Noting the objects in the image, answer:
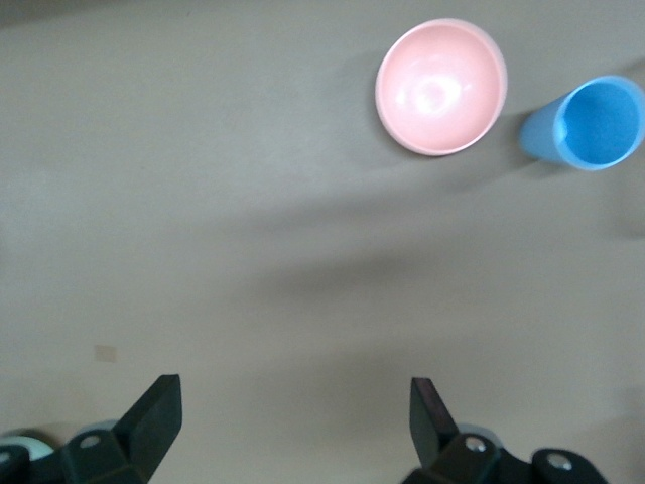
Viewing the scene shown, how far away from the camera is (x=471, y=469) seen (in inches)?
3.72

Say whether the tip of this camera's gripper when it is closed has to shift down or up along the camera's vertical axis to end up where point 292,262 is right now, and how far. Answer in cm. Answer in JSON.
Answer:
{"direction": "up", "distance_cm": 3.5}

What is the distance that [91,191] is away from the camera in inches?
19.46

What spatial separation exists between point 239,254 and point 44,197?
0.261m

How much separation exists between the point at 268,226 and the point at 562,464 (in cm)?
43.2

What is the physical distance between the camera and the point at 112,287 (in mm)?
518

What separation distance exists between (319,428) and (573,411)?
35.4cm

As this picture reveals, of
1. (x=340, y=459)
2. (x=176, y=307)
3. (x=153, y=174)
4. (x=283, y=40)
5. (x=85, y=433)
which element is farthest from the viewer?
(x=340, y=459)

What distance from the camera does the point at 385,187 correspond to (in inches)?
19.13

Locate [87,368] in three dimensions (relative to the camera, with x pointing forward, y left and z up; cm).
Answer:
(54.0, 33.3, -17.5)

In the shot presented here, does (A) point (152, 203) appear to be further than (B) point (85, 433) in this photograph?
Yes

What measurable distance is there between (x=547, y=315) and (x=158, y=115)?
1.837 ft

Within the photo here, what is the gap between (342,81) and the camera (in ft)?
1.522

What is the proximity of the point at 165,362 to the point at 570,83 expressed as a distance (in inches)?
24.72

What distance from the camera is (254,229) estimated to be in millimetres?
499

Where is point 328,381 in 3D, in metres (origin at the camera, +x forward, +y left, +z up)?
(0.536, -0.004, -0.190)

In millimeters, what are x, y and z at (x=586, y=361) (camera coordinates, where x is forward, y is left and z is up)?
(523, -353, -160)

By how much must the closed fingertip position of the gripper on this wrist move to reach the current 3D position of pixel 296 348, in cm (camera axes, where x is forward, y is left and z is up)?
(36.4, 2.7, -8.2)

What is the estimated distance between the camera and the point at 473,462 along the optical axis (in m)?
0.097

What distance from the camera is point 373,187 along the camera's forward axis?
0.486 m

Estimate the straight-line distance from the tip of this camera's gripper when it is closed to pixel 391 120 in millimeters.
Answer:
348

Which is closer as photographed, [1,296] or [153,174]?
[153,174]

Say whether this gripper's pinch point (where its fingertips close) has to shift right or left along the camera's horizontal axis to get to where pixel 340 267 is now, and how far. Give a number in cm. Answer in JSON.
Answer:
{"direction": "right", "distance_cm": 3.0}

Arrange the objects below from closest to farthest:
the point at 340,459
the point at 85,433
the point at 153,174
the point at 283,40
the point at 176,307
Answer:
1. the point at 85,433
2. the point at 283,40
3. the point at 153,174
4. the point at 176,307
5. the point at 340,459

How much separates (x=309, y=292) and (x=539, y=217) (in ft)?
1.009

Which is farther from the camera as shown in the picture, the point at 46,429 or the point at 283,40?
the point at 46,429

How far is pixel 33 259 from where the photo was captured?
513 mm
